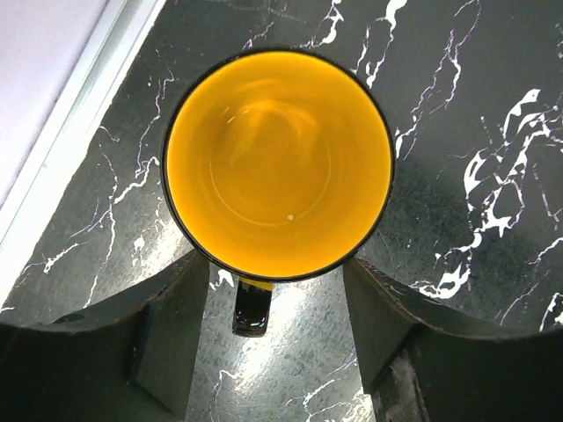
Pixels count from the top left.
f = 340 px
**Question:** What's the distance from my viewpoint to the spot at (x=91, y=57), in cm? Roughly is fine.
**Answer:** Its depth is about 19 cm.

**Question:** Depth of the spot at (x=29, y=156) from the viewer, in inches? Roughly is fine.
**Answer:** 8 in.

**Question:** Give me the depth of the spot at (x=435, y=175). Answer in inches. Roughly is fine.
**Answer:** I'd estimate 9 in.

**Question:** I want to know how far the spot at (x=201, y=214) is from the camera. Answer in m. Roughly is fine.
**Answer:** The spot at (x=201, y=214) sits about 0.14 m away.

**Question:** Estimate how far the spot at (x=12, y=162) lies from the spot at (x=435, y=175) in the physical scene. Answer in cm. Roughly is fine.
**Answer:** Around 25 cm, point to point.

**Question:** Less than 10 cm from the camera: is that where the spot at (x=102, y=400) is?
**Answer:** yes

